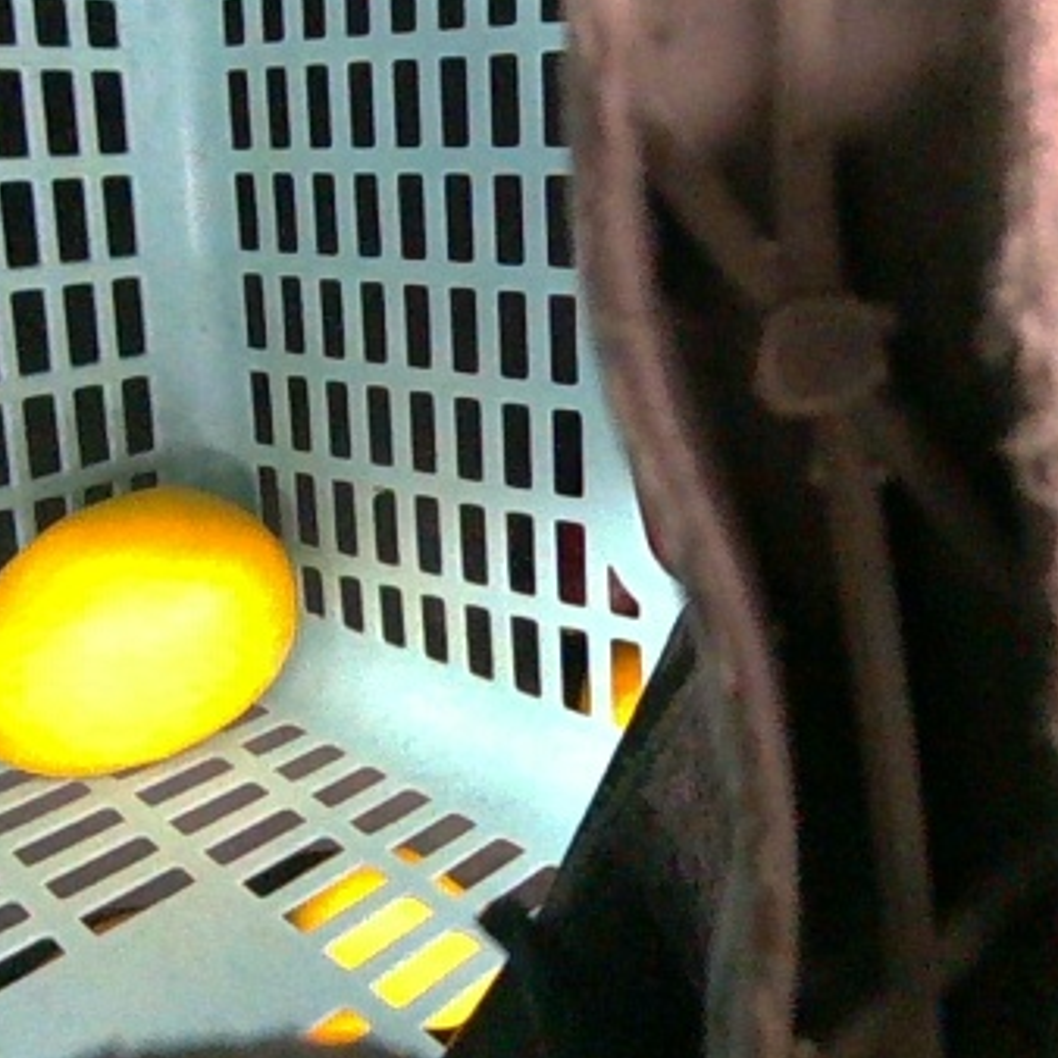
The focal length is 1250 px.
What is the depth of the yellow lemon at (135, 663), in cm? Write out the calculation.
Physical size ~ 6.2 cm
Endpoints: (64, 521), (180, 753)
Size in the image = sqrt((180 - 64)**2 + (753 - 521)**2) = 259 px
Distance = focal length * physical size / size in the image = 1250 * 6.2 / 259 = 29.9 cm
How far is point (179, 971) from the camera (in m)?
0.244
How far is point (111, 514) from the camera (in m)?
0.298
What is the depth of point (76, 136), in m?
0.310
